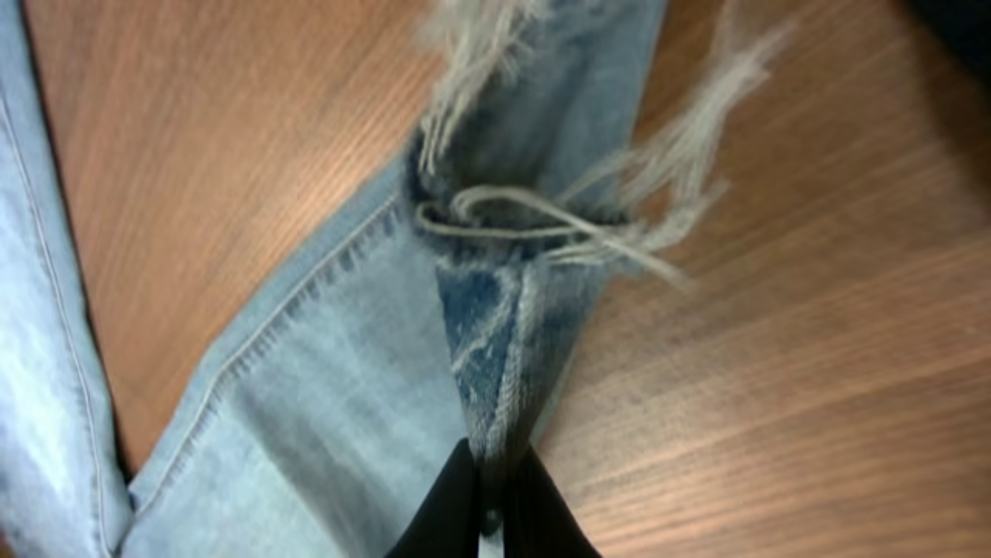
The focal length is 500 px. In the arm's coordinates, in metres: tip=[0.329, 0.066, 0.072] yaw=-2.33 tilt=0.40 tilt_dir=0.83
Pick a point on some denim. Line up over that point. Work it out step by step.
Denim: at (390, 354)
Where the gripper would land: (589, 291)
Offset right in the picture ≈ -0.083 m
Offset up in the picture ≈ -0.049 m
Picture right, in the arm's axes = (cos(yaw), sin(yaw)) = (cos(-2.33), sin(-2.33)) = (-0.688, -0.725)
Picture up, in the arm's axes = (-sin(yaw), cos(yaw)) = (0.725, -0.688)
Move = offset right × picture right + offset up × picture up = -0.083 × (-0.688, -0.725) + (-0.049) × (0.725, -0.688) = (0.022, 0.094) m
Goal = tip + move = (0.329, 0.066) + (0.022, 0.094) = (0.351, 0.160) m
Length of the move = √(0.022² + 0.094²) = 0.097 m
Already lined up (within 0.02 m)? 0.097 ≥ 0.02, so no
